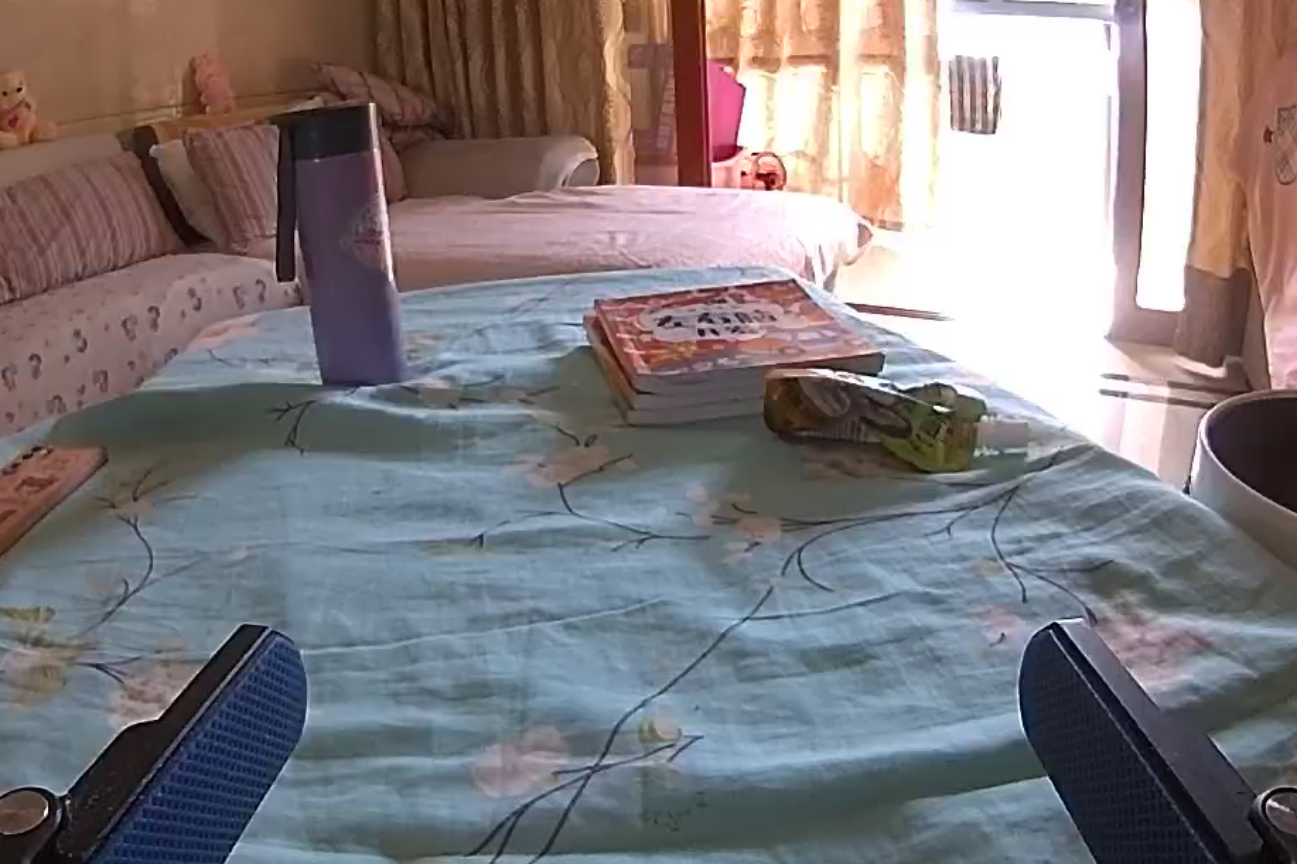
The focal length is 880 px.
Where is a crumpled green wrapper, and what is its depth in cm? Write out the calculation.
Pixel: (874, 420)
Edges: (764, 387), (981, 440)
Span in pixels = √((981 − 764)² + (440 − 387)²) = 223 px
Actual span ≈ 11.8 cm
Distance from the camera = focal length × actual span / span in pixels = 880 × 11.8 / 223 = 46.6 cm
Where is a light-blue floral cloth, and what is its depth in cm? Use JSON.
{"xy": [698, 583], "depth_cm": 33.6}
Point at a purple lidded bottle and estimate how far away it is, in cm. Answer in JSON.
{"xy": [347, 258], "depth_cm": 52.8}
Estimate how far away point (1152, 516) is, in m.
0.337
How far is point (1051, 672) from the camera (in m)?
0.097
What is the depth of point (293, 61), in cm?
262.4
